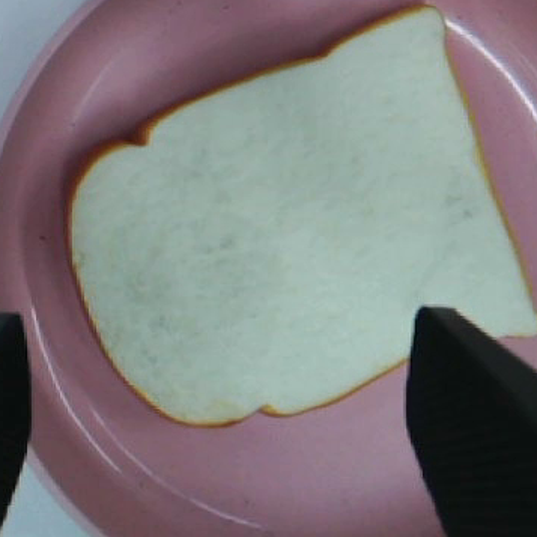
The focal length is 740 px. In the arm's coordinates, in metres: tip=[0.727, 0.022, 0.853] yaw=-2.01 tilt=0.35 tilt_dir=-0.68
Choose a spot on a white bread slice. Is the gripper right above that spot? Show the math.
White bread slice: at (260, 251)
Going straight down, the gripper lands at: (180, 265)
Error right in the picture ≈ 0.023 m
Error up in the picture ≈ 0.004 m
Picture right, in the arm's axes = (cos(yaw), sin(yaw)) = (cos(-2.01), sin(-2.01)) = (-0.425, -0.905)
Picture up, in the arm's axes = (-sin(yaw), cos(yaw)) = (0.905, -0.425)
Move = error right * picture right + error up * picture up = 0.023 * (-0.425, -0.905) + 0.004 * (0.905, -0.425) = (-0.006, -0.023) m
Goal = tip + move = (0.727, 0.022) + (-0.006, -0.023) = (0.721, -0.001) m
Length of the move = sqrt((-0.006)^2 + (-0.023)^2) = 0.024 m
Lined up (within 0.02 m)? 0.024 >= 0.02, so no
